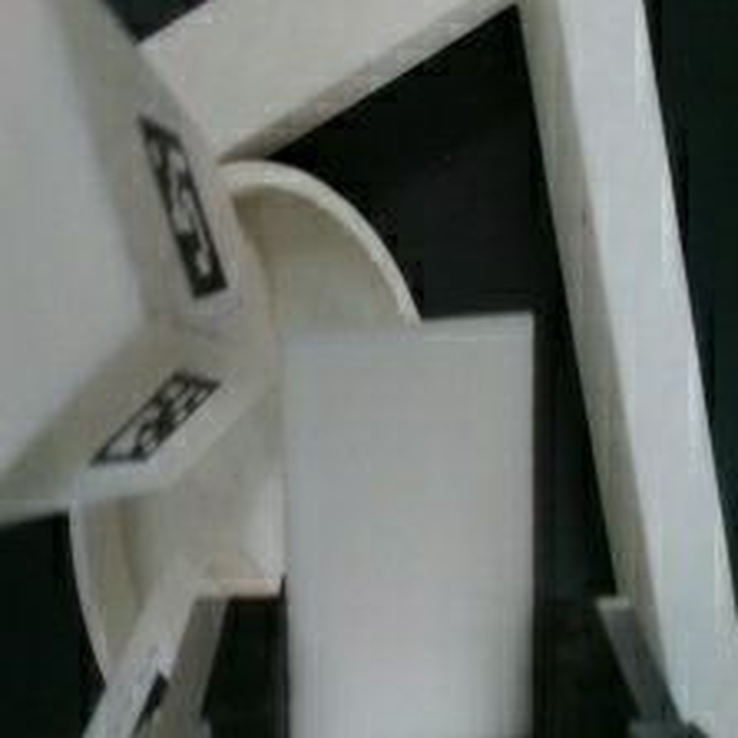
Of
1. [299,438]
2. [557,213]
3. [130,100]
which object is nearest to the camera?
[299,438]

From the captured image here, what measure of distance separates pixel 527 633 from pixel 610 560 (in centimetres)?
11.1

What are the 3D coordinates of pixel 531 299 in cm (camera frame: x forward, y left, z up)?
(16.3, -5.1, 1.2)

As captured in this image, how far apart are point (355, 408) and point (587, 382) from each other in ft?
0.37

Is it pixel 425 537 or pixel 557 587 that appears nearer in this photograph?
pixel 425 537

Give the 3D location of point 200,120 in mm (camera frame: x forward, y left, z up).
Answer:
(130, 42, 34)

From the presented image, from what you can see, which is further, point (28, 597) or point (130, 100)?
point (28, 597)

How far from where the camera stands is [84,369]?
0.07 meters

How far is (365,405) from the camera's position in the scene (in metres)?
0.07

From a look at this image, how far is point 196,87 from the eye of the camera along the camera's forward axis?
12.9 cm

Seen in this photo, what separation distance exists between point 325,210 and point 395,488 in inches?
2.93

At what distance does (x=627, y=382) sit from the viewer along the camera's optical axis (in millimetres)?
133

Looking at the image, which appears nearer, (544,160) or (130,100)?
(130,100)

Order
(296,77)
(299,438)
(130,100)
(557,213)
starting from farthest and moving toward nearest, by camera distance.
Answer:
(557,213), (296,77), (130,100), (299,438)

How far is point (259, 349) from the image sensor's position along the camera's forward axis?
0.13 meters

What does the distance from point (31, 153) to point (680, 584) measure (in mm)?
151

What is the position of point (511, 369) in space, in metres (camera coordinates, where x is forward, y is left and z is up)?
(0.068, -0.019, 0.000)

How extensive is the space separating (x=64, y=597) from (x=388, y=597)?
0.481 ft

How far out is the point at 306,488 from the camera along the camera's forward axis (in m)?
0.07

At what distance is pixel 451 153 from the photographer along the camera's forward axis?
16.0cm

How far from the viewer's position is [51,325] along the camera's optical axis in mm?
73

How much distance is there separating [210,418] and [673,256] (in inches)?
4.56

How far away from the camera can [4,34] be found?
0.231ft
